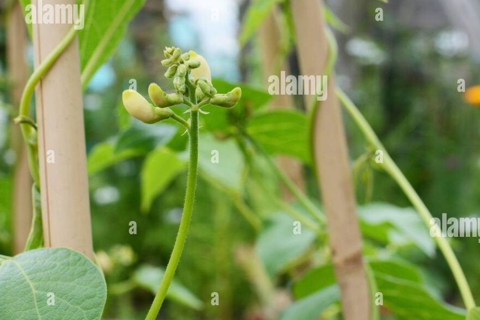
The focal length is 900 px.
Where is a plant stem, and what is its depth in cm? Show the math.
Pixel: (410, 197)
Edge pixels: (337, 88), (474, 306)
Span in pixels = sqrt((474 - 337)**2 + (306 - 88)**2) = 257 px
Actual span ~ 11.2 cm
Depth = focal length * actual span / span in pixels = 900 * 11.2 / 257 = 39.2 cm
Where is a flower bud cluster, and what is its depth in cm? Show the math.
Pixel: (184, 85)
Edge pixels: (124, 105), (240, 88)
Span in pixels = sqrt((240 - 124)**2 + (105 - 88)**2) = 117 px
Actual span ~ 3.5 cm
Depth = focal length * actual span / span in pixels = 900 * 3.5 / 117 = 26.9 cm
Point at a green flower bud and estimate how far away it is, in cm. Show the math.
Pixel: (143, 108)
Edge pixels: (122, 97), (167, 118)
Span in pixels = sqrt((167 - 122)**2 + (118 - 97)**2) = 50 px
Actual span ~ 1.5 cm
Depth = focal length * actual span / span in pixels = 900 * 1.5 / 50 = 27.0 cm
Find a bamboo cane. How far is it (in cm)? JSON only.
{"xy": [269, 69], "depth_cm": 58.0}
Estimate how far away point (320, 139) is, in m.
0.381
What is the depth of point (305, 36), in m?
0.379
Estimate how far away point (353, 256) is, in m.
0.379
